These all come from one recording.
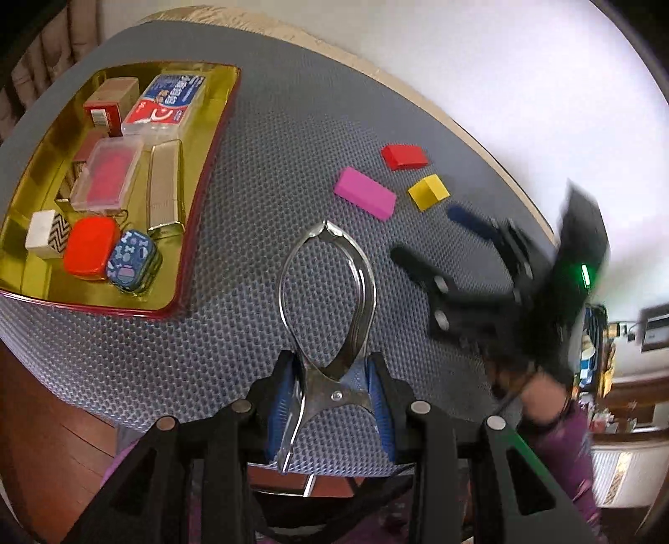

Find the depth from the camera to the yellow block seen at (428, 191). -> 0.24 m
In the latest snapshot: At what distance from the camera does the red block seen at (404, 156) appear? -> 0.25 m
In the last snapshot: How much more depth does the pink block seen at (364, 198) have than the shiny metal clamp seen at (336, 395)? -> 0.10 m
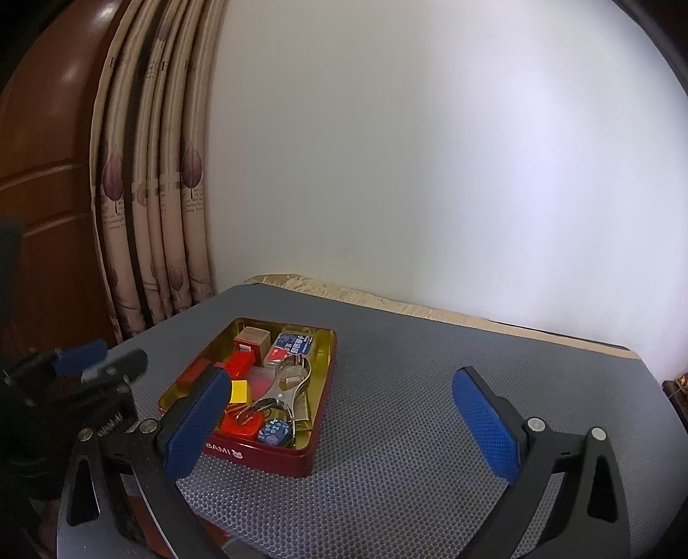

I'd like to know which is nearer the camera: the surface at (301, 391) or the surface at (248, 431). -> the surface at (248, 431)
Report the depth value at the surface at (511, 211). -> 0.48 m
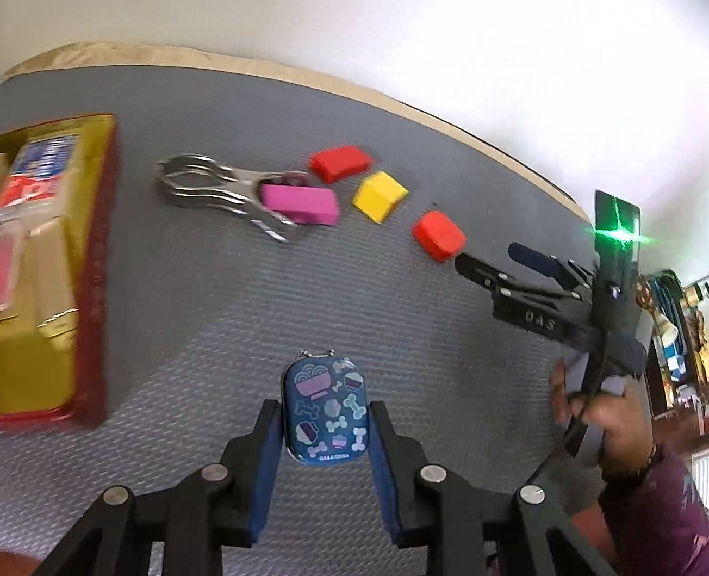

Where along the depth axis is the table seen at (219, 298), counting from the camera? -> 0.20 m
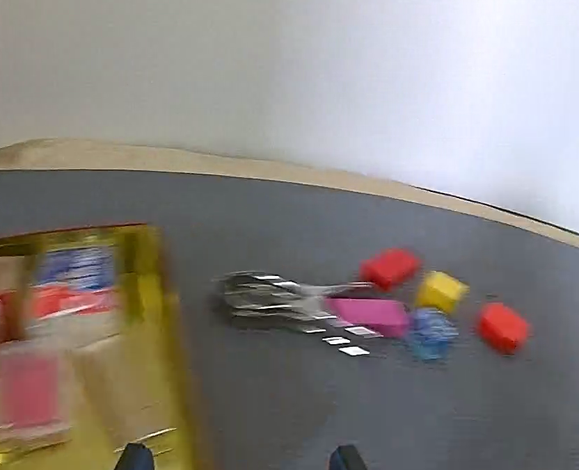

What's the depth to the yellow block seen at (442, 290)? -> 0.34 m
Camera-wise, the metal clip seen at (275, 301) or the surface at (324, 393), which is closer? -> the surface at (324, 393)
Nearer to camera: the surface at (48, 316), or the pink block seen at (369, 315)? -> the surface at (48, 316)
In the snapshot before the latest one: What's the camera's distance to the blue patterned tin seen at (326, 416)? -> 0.10 m
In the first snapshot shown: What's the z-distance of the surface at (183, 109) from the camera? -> 0.14 m
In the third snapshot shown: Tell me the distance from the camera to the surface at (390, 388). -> 0.22 m
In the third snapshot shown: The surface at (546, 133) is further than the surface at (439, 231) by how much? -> 0.22 m
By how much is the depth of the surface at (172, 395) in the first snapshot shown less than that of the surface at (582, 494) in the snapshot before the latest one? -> 0.11 m
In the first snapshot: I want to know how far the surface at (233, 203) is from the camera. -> 0.18 m
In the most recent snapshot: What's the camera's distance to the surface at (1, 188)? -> 0.44 m
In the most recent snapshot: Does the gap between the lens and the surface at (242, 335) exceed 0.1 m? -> yes
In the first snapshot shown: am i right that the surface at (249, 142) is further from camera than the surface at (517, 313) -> yes
